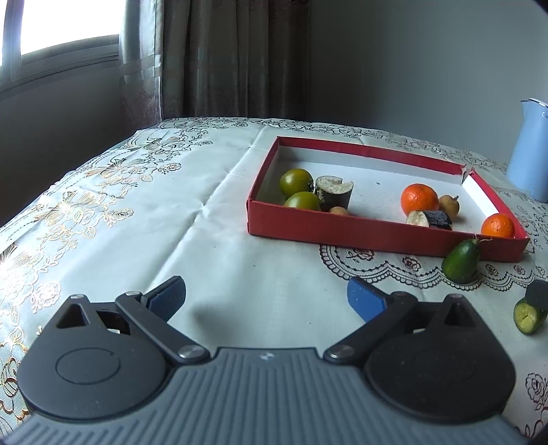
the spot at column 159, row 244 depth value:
20 cm
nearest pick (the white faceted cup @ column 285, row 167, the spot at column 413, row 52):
not found
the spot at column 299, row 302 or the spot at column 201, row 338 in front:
the spot at column 201, row 338
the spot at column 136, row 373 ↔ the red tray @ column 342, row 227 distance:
17 cm
